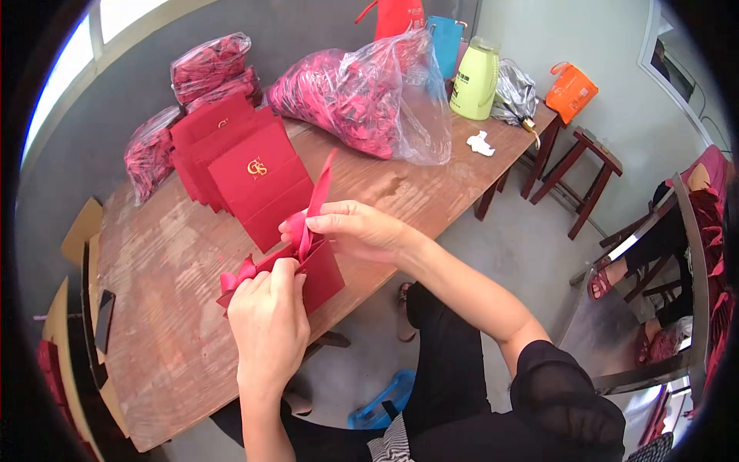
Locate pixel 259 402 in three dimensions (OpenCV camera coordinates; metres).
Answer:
(-0.109, 0.153, 0.155)

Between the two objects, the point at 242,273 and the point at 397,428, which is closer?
the point at 242,273

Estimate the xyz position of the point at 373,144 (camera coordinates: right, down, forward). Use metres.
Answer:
(-0.012, -0.187, 0.469)

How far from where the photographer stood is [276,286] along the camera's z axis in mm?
176

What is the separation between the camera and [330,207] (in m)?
0.262

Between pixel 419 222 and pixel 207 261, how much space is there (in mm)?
407

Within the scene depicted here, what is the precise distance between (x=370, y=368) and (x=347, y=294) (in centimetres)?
53.0

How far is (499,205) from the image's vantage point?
3.642 ft

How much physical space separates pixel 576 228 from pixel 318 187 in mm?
1423

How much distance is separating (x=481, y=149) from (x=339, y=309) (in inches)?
19.31

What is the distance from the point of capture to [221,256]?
369 mm

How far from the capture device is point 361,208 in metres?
0.257

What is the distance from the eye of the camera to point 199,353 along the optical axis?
0.878 feet

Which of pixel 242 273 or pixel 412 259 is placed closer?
pixel 242 273

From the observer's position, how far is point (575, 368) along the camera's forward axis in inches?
6.42

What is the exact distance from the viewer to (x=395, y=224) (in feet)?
0.818

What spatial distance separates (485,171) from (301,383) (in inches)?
33.58

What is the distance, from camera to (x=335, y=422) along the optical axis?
0.627m

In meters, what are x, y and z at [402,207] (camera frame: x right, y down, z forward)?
(0.041, -0.050, 0.434)

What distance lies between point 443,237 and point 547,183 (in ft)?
2.242

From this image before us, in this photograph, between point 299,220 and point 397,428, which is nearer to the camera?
point 299,220
